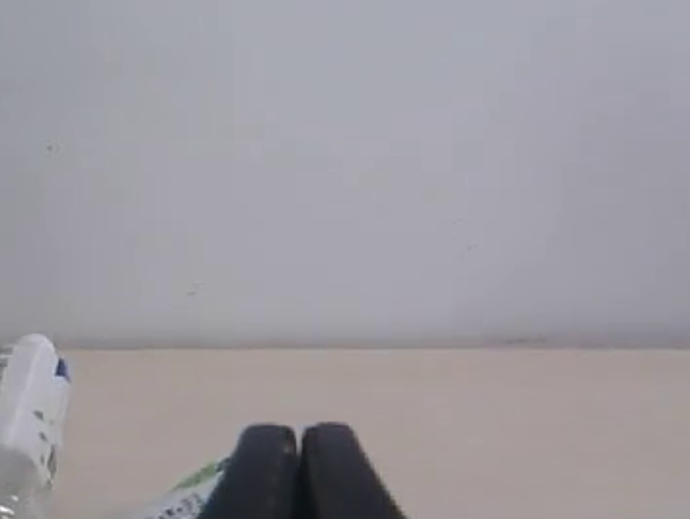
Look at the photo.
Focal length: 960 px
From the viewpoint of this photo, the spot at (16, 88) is 65 centimetres away.
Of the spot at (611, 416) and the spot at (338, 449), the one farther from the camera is the spot at (611, 416).
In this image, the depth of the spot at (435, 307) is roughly 74 centimetres.
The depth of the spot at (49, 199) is 69 centimetres.
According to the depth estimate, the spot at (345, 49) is 63 centimetres from the camera.
